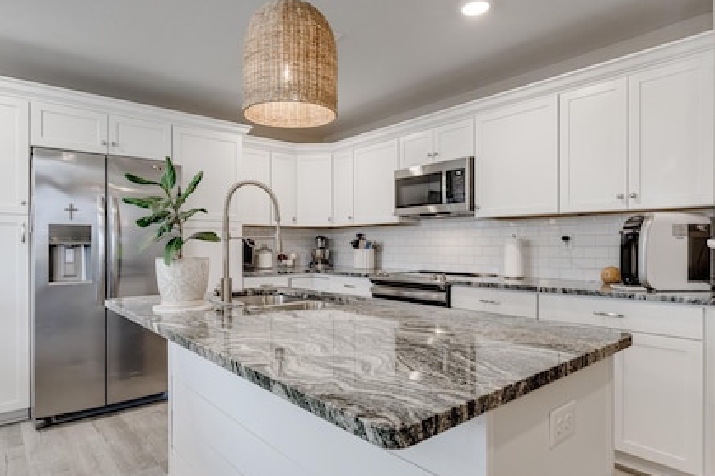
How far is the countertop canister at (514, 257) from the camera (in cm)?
332.8
